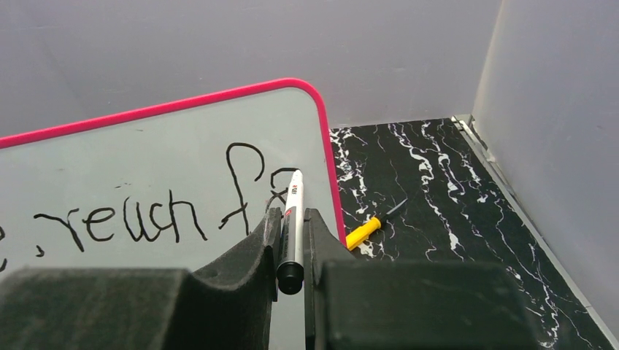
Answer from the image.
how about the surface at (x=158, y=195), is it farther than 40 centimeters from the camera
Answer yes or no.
no

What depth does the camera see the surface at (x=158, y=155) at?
It's about 21.4 centimeters away.

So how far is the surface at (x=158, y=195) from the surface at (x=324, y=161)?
Estimated: 12.3 centimeters.

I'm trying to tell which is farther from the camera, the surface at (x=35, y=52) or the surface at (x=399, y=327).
It's the surface at (x=35, y=52).

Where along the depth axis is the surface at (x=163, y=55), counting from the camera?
56.1 centimeters from the camera.

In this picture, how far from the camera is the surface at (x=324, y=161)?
I'd estimate 24.1 centimeters.

